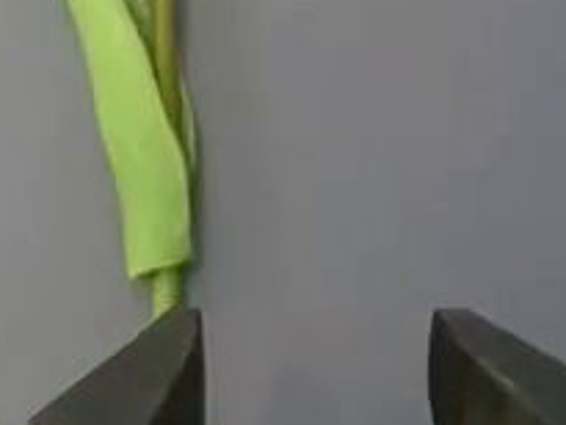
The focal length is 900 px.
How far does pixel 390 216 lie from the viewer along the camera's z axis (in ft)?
0.547

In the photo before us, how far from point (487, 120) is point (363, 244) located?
3.5cm

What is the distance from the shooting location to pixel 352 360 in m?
0.158

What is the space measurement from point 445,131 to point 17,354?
0.293 ft

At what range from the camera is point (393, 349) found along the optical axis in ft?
0.523

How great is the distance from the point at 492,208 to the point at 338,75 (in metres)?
0.039

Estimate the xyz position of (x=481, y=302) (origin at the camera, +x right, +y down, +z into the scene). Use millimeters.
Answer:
(35, 16, 163)

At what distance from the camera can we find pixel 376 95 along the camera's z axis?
17.4cm

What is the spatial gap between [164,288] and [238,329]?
0.015 meters

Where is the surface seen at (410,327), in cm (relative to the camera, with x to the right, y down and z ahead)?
(2.2, 2.0, 16.1)

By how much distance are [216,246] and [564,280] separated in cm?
6.3

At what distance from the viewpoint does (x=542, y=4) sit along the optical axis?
181 mm

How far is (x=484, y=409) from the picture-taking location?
0.291 feet

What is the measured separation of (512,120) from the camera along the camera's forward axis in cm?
17.3

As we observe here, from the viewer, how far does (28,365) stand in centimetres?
15.5

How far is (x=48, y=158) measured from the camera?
0.167 metres

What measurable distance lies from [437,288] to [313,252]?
2.3 centimetres

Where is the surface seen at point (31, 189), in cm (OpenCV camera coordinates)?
(-4.7, -0.4, 16.5)
